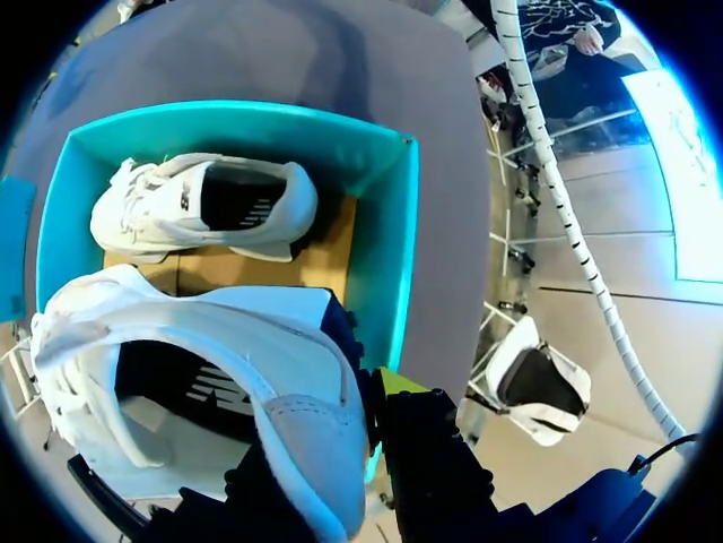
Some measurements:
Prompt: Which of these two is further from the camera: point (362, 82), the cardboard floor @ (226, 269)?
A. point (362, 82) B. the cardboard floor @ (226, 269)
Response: A

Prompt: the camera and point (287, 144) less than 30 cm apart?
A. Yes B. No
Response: A

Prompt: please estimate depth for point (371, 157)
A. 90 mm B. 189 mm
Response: B

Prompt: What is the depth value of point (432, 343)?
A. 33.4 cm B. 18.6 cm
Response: A

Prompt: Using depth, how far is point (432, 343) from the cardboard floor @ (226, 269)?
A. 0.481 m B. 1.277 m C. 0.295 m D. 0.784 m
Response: C

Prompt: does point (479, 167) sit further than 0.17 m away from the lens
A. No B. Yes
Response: B

